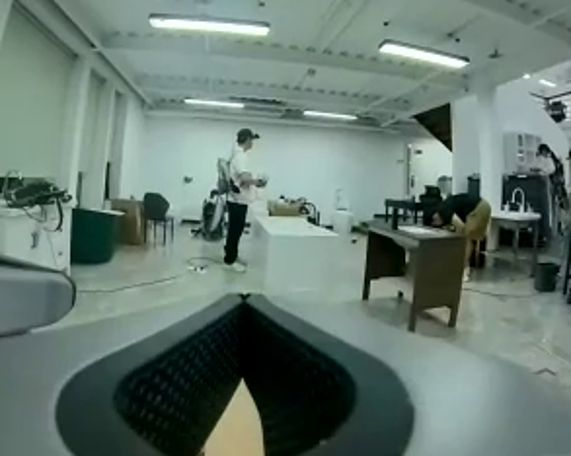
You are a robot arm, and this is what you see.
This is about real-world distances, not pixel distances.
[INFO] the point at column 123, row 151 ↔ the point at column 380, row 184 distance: 4.47 meters
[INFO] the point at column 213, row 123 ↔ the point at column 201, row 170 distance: 0.83 meters
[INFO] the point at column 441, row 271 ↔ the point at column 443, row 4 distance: 2.36 meters
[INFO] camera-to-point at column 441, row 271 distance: 2.16 meters
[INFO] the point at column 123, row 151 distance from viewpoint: 4.18 meters
